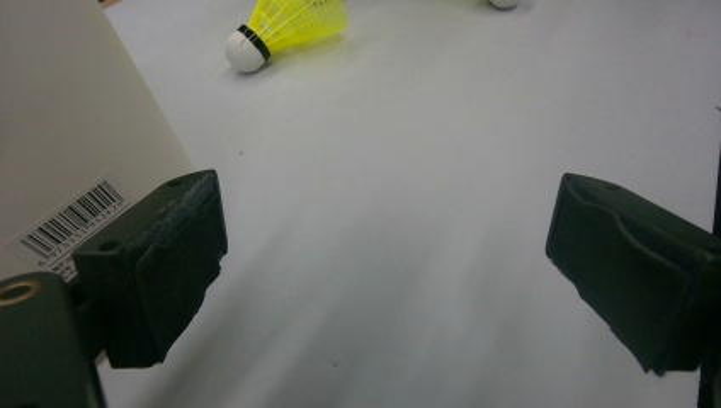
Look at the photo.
Not the pixel distance, the real one: how far is point x=402, y=102 from the shuttlecock at x=293, y=21? Use inches.
4.0
Distance, point x=135, y=38 to point x=635, y=96? Use inches.
14.6
From this vantage point, how far off is the shuttlecock at x=293, y=21? Use inches.
9.7
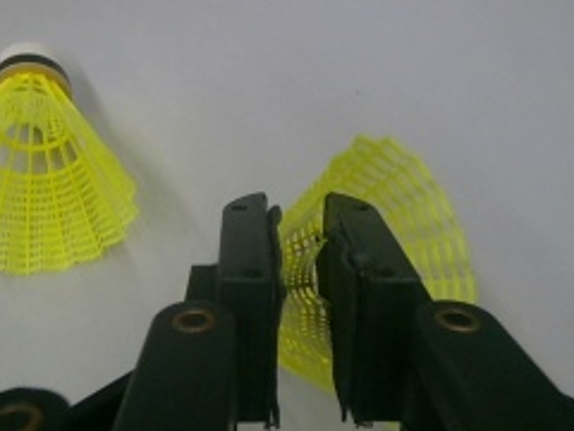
Not the pixel distance, the real one: how far is point x=460, y=46 from the back shuttlecock at x=414, y=214? Use inches.
3.3
Distance, point x=546, y=101 to point x=314, y=173? Use inches.
4.0
From this vantage point, how far off is point x=314, y=173? Use inches.
7.6
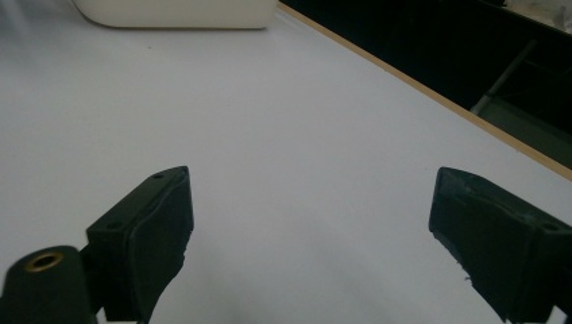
Not the pixel distance, the real one: how far is the bin at x=176, y=15 from point x=198, y=118? Use inches.
6.7
Distance, point x=205, y=240 to point x=315, y=240? Use inches.
2.5
From this vantage point, how far off is point x=316, y=77? Use inches.
13.8
